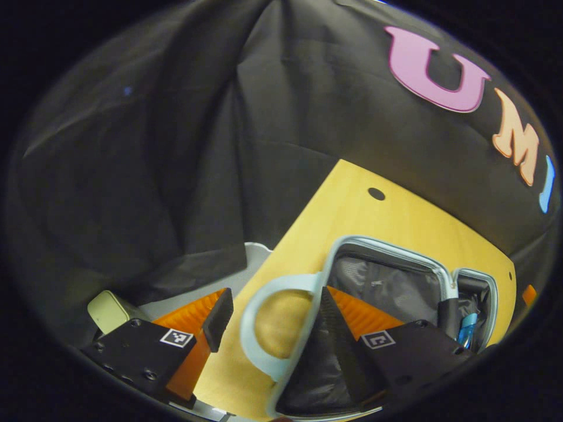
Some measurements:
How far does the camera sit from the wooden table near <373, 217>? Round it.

38 centimeters.

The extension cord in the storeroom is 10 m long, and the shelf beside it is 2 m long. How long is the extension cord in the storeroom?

The extension cord is 10 m long.

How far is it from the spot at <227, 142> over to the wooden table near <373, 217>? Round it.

47 centimeters.

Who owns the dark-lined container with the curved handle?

I can't tell from this.

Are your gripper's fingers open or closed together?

My gripper's fingers are open, with a gap between them.

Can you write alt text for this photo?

Orange and black gripper fingers reach toward a dark-lined container on a wooden surface, with colourful letters on a black backdrop.

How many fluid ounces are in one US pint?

There are 16 US fluid ounces in one US pint.

